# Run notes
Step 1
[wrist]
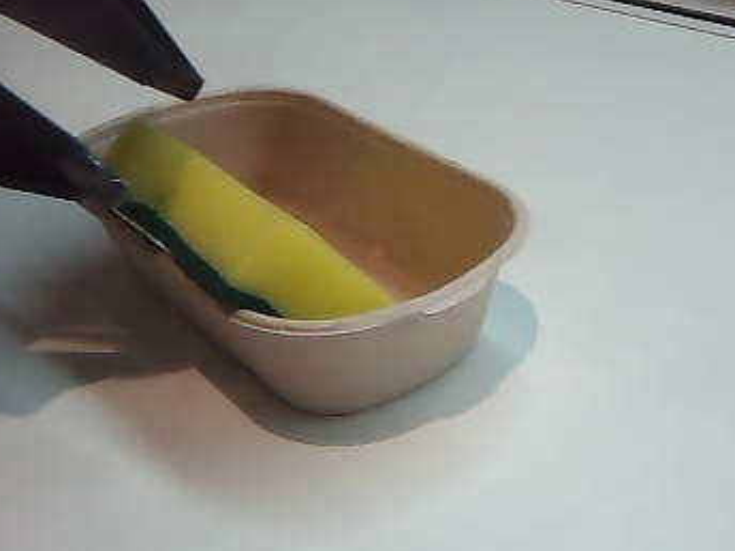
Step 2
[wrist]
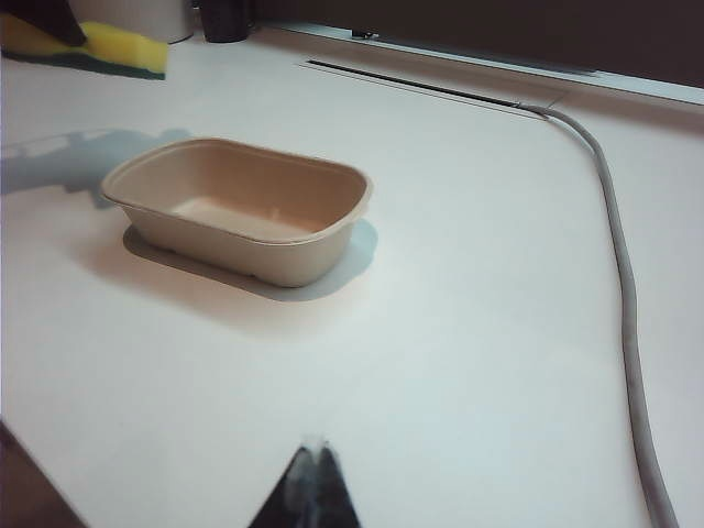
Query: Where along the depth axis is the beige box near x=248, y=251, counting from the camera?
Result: The beige box near x=248, y=251 has a depth from the camera of 30.4 centimeters.
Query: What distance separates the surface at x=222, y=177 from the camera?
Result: From where the picture was taken, the surface at x=222, y=177 is about 41.7 centimeters away.
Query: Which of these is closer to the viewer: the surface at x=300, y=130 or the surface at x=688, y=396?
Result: Comparing how far the surface at x=300, y=130 and the surface at x=688, y=396 are from the camera, the nearer is the surface at x=688, y=396.
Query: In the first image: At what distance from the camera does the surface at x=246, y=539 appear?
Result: The surface at x=246, y=539 appears at a camera distance of 28.0 centimeters.
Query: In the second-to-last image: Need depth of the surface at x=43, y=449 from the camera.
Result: Along the camera's viewing axis, the surface at x=43, y=449 is 32.1 centimeters out.
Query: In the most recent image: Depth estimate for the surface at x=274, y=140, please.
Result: Measured from the camera, the surface at x=274, y=140 is 52.5 centimeters away.
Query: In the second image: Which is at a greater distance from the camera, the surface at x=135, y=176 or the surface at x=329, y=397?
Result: Ranking the surface at x=135, y=176 and the surface at x=329, y=397 by depth, the farther comes out as the surface at x=135, y=176.
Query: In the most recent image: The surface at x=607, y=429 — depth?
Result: From the lens, the surface at x=607, y=429 is about 24.0 centimeters away.
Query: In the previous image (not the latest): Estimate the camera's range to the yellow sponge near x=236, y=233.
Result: Seen from the camera, the yellow sponge near x=236, y=233 lies at a depth of 33.9 centimeters.
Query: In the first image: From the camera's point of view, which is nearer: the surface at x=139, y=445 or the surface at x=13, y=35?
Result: Between the surface at x=139, y=445 and the surface at x=13, y=35, the one that comes first in depth is the surface at x=139, y=445.
